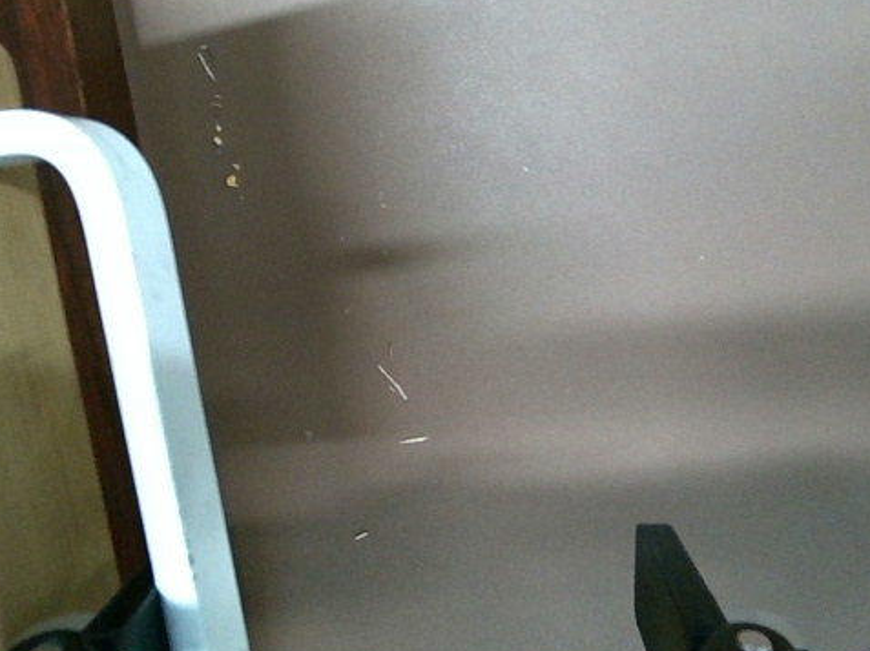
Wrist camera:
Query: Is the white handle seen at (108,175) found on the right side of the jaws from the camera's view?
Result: no
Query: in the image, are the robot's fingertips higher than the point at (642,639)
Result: yes
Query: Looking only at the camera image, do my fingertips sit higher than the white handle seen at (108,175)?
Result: no
